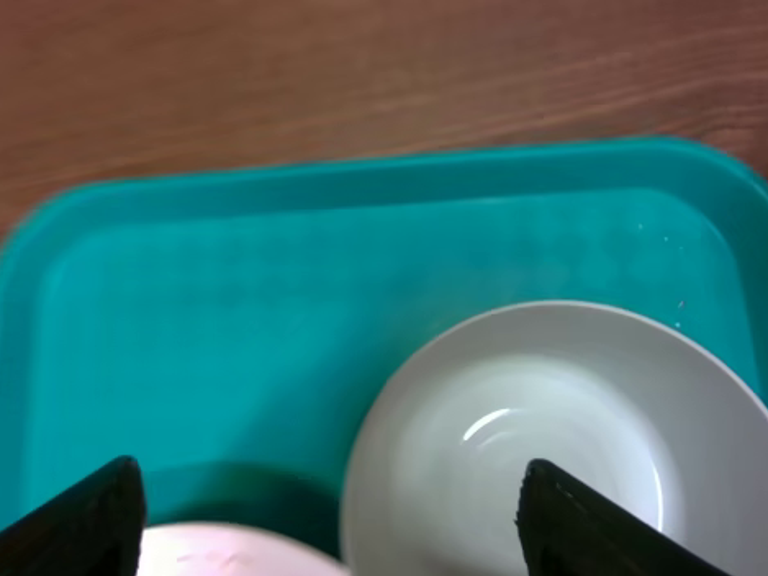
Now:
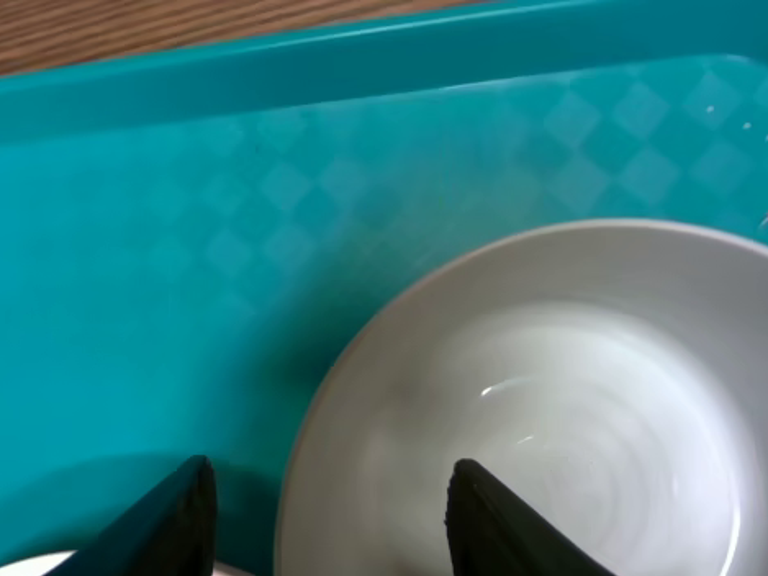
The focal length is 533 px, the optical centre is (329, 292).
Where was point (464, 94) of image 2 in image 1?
[468, 207]
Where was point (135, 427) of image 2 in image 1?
[218, 440]
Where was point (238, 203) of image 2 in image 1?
[303, 277]
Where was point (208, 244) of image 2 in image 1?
[280, 305]
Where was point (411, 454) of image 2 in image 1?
[427, 463]
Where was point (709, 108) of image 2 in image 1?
[640, 226]
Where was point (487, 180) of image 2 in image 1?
[484, 268]
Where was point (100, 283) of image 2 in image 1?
[197, 331]
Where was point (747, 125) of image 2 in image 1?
[666, 238]
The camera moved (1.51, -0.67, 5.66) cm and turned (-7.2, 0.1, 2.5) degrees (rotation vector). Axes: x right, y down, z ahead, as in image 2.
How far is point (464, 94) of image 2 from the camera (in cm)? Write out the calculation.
Same point in image 1: (468, 207)
Lens distortion: small
Corrected for the turn = (468, 207) rotated by (7.2, -0.1, -2.5) degrees = (466, 130)
Parallax in y = 130 - 94 = 36 px
Pixels from centre = 130 - 292 = -162 px
Depth = (focal length * move down - pixels from centre * move ahead) / parallax = (533 * (-0.67) - (-162) * 5.66) / 36 = (-357.11 - (-916.92)) / 36 = 559.81 / 36 = 15.6 cm
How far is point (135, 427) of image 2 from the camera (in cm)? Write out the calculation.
Same point in image 1: (218, 440)
Lens distortion: small
Corrected for the turn = (218, 440) rotated by (7.2, -0.1, -2.5) degrees = (225, 375)
Parallax in x = 225 - 135 = 90 px
Pixels from centre = 225 - 329 = -104 px
Depth = (focal length * move right - pixels from centre * move ahead) / parallax = (533 * 1.51 - (-104) * 5.66) / 90 = (804.83 - (-588.64)) / 90 = 1393.47 / 90 = 15.5 cm
